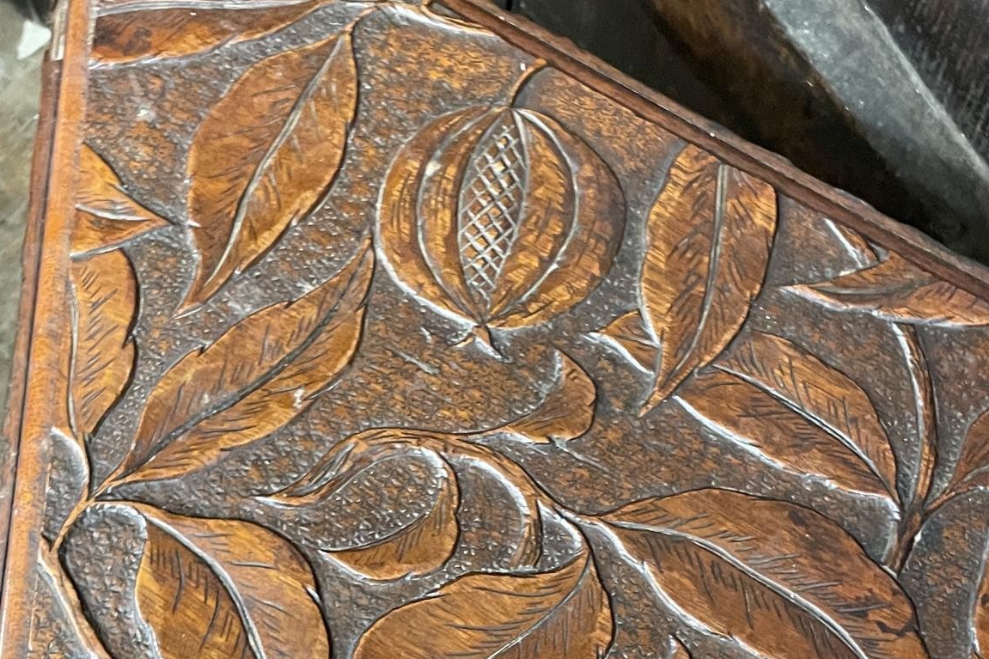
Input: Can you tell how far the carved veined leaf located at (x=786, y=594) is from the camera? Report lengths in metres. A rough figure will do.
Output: 0.50 m
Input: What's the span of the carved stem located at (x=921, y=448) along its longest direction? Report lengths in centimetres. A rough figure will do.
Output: 7 cm
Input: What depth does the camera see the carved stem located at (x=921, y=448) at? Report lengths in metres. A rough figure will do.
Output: 0.52 m
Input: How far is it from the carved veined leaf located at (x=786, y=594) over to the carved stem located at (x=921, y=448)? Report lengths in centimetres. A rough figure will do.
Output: 6 cm
